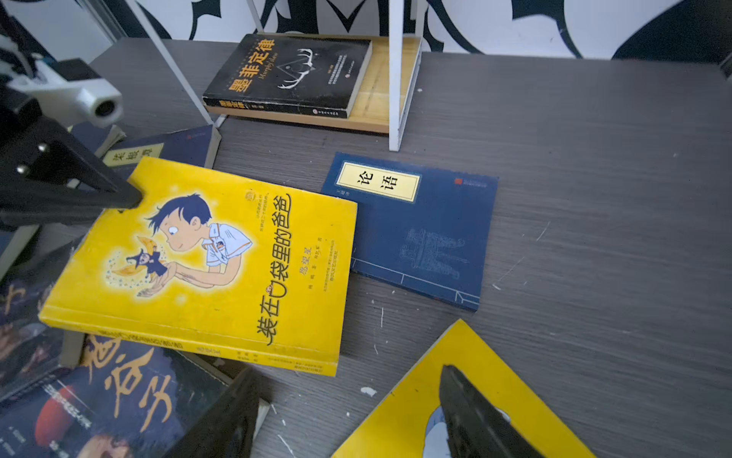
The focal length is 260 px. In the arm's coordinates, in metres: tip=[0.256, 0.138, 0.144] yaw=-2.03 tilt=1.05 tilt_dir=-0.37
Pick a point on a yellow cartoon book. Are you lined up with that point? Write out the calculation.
Yellow cartoon book: pixel (214, 271)
Going straight down, the gripper lands at: (373, 395)
Gap right in the image ~ -0.119 m
Gap up in the image ~ 0.080 m
Image right, in the arm's axes = (cos(yaw), sin(yaw)) = (cos(-2.03), sin(-2.03)) = (-0.443, -0.896)
Image up, in the arm's axes = (-sin(yaw), cos(yaw)) = (0.896, -0.443)
Move = gap right * image right + gap up * image up = -0.119 * (-0.443, -0.896) + 0.080 * (0.896, -0.443) = (0.124, 0.071) m
New position = tip + move = (0.256, 0.138) + (0.124, 0.071) = (0.380, 0.209) m
Length of the move = sqrt(0.124**2 + 0.071**2) = 0.143 m
Lined up (within 0.02 m)? 0.143 >= 0.02, so no
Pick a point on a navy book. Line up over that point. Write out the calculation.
Navy book: pixel (425, 210)
Going straight down, the gripper lands at: (373, 395)
Gap right in the image ~ 0.065 m
Gap up in the image ~ 0.154 m
Image right, in the arm's axes = (cos(yaw), sin(yaw)) = (cos(-2.03), sin(-2.03)) = (-0.443, -0.896)
Image up, in the arm's axes = (-sin(yaw), cos(yaw)) = (0.896, -0.443)
Move = gap right * image right + gap up * image up = 0.065 * (-0.443, -0.896) + 0.154 * (0.896, -0.443) = (0.109, -0.126) m
New position = tip + move = (0.256, 0.138) + (0.109, -0.126) = (0.365, 0.012) m
Length of the move = sqrt(0.109**2 + (-0.126)**2) = 0.167 m
Lined up before moving (within 0.02 m)? 0.167 >= 0.02, so no
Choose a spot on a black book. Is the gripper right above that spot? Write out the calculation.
Black book: pixel (280, 73)
Going straight down, the gripper lands at: (373, 395)
Gap right in the image ~ -0.105 m
Gap up in the image ~ 0.361 m
Image right, in the arm's axes = (cos(yaw), sin(yaw)) = (cos(-2.03), sin(-2.03)) = (-0.443, -0.896)
Image up, in the arm's axes = (-sin(yaw), cos(yaw)) = (0.896, -0.443)
Move = gap right * image right + gap up * image up = -0.105 * (-0.443, -0.896) + 0.361 * (0.896, -0.443) = (0.370, -0.066) m
New position = tip + move = (0.256, 0.138) + (0.370, -0.066) = (0.626, 0.072) m
Length of the move = sqrt(0.370**2 + (-0.066)**2) = 0.376 m
Lined up (within 0.02 m)? 0.376 >= 0.02, so no
